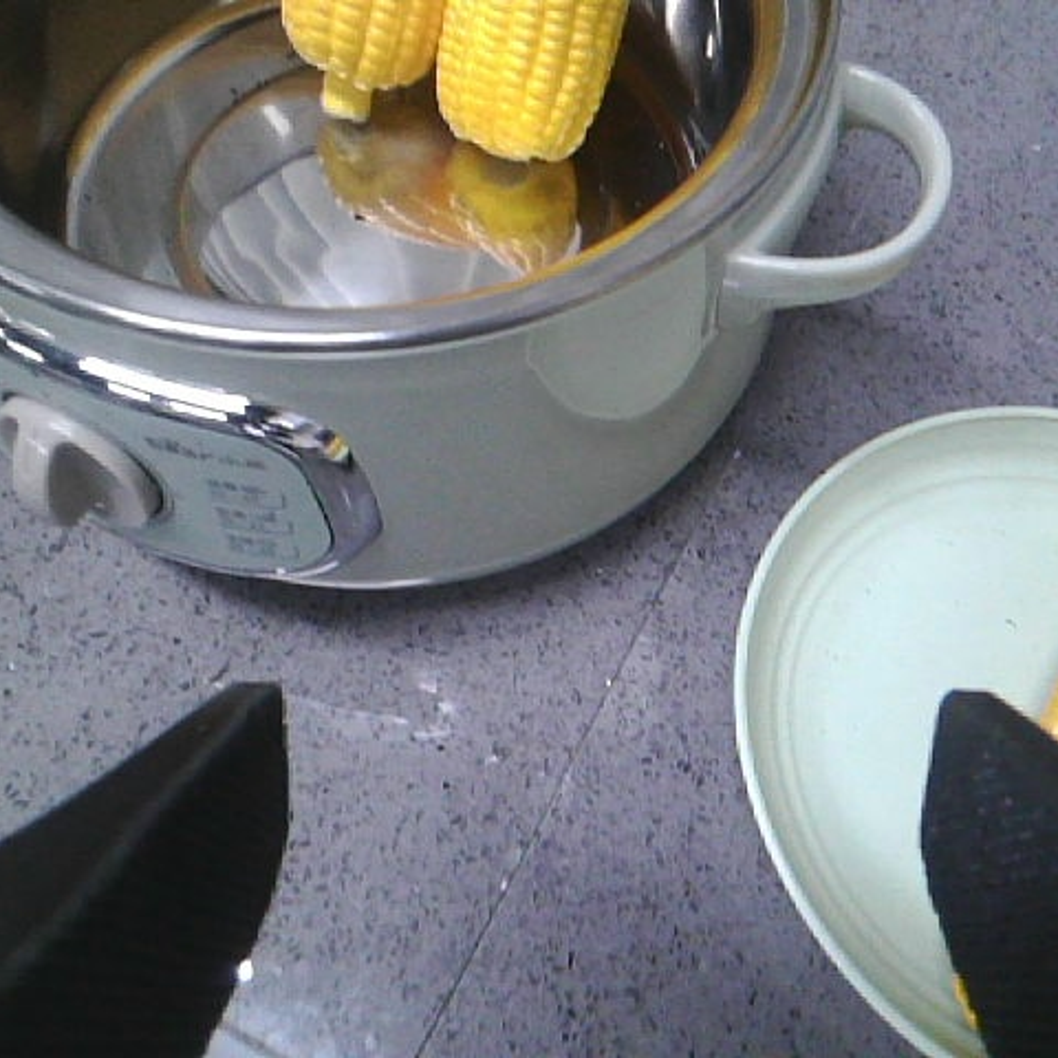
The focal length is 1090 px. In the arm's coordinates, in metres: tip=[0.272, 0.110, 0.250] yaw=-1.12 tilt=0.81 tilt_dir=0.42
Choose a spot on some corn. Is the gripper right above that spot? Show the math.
Corn: at (521, 65)
Spot straight below the gripper: (578, 912)
Offset right in the image ≈ -0.024 m
Offset up in the image ≈ 0.213 m
Image right, in the arm's axes = (cos(yaw), sin(yaw)) = (cos(-1.12), sin(-1.12)) = (0.436, -0.900)
Image up, in the arm's axes = (-sin(yaw), cos(yaw)) = (0.900, 0.436)
Move = offset right * image right + offset up * image up = -0.024 * (0.436, -0.900) + 0.213 * (0.900, 0.436) = (0.181, 0.114) m
Target = tip + move = (0.272, 0.110) + (0.181, 0.114) = (0.453, 0.224) m
Distance to move = sqrt(0.181^2 + 0.114^2) = 0.214 m
Lined up (within 0.02 m)? 0.214 >= 0.02, so no
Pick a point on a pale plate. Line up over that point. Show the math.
Pale plate: at (942, 563)
Spot straight below the gripper: (578, 912)
Offset right in the image ≈ 0.110 m
Offset up in the image ≈ 0.104 m
Image right, in the arm's axes = (cos(yaw), sin(yaw)) = (cos(-1.12), sin(-1.12)) = (0.436, -0.900)
Image up, in the arm's axes = (-sin(yaw), cos(yaw)) = (0.900, 0.436)
Move = offset right * image right + offset up * image up = 0.110 * (0.436, -0.900) + 0.104 * (0.900, 0.436) = (0.142, -0.054) m
Target = tip + move = (0.272, 0.110) + (0.142, -0.054) = (0.414, 0.056) m
Distance to move = sqrt(0.142^2 + (-0.054)^2) = 0.152 m
Lined up before moving (within 0.02 m)? 0.152 >= 0.02, so no
